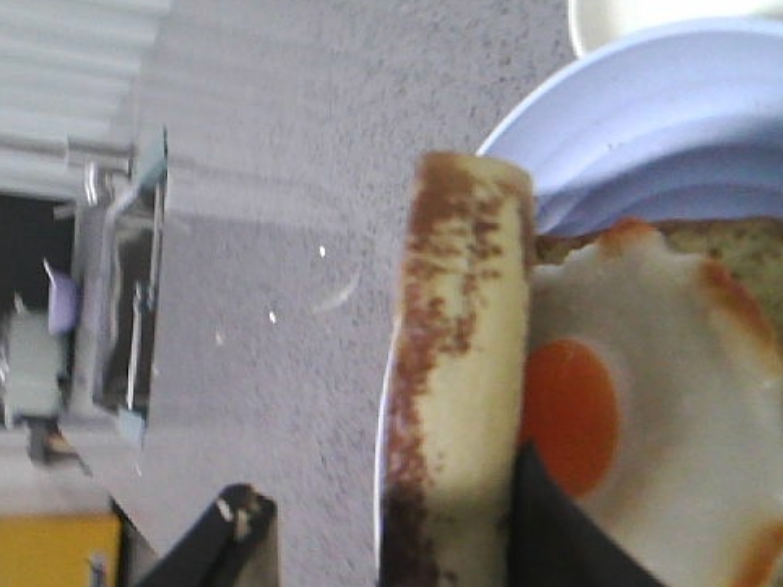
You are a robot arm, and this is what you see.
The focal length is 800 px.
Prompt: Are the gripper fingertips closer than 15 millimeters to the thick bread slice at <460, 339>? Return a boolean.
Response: False

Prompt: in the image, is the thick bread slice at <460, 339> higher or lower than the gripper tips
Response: Higher

